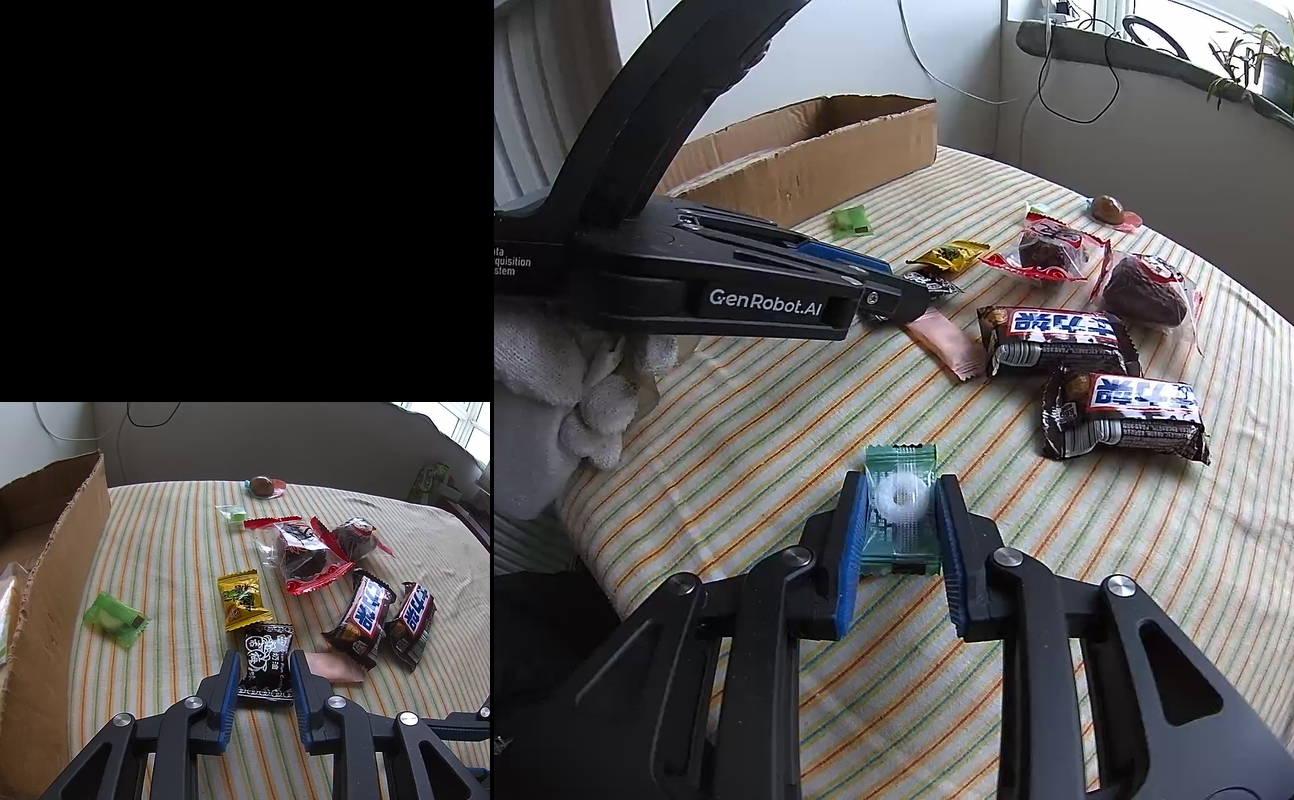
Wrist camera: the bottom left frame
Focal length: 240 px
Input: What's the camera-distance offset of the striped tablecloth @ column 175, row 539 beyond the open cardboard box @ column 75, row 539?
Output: My estimate is 7 cm.
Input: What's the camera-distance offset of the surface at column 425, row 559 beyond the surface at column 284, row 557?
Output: My estimate is 6 cm.
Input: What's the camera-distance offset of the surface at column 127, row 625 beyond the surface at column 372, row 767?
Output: My estimate is 9 cm.
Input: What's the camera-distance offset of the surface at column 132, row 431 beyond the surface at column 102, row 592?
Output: My estimate is 30 cm.
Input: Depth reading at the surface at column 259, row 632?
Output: That's 13 cm.
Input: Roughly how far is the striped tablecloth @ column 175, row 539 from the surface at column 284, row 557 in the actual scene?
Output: Around 9 cm.
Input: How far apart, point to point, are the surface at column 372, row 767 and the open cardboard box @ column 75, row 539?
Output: Roughly 18 cm.
